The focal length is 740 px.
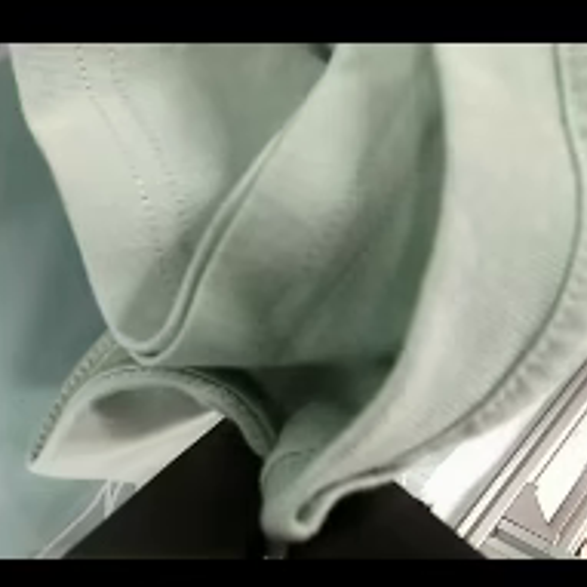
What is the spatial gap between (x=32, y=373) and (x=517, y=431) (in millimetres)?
314

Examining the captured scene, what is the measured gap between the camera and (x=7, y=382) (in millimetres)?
165

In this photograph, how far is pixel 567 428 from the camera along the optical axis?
0.438 metres

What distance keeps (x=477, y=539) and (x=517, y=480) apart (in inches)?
1.67

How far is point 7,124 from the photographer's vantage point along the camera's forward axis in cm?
14.4

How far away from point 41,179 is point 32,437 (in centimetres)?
6.3

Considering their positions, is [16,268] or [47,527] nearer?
[16,268]

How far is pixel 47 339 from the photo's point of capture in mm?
167

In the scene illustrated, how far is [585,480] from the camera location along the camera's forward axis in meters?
0.540

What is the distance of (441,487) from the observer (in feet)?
1.179

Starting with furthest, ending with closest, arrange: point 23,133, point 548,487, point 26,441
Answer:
1. point 548,487
2. point 26,441
3. point 23,133

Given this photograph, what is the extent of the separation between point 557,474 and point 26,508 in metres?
0.385

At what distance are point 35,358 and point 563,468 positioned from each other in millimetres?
407

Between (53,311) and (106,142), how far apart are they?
0.167 ft

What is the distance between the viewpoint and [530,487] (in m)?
0.426

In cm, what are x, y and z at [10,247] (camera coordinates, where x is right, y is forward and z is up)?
(-5.9, 15.5, 1.0)

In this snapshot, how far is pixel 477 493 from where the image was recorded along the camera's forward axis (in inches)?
15.66

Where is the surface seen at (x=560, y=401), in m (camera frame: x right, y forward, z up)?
(0.162, 0.448, -0.065)

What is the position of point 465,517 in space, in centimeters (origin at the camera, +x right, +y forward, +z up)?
(9.2, 39.2, -12.0)

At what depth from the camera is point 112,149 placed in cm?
13.1

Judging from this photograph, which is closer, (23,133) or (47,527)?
(23,133)

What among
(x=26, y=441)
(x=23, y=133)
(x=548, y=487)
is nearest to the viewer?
(x=23, y=133)
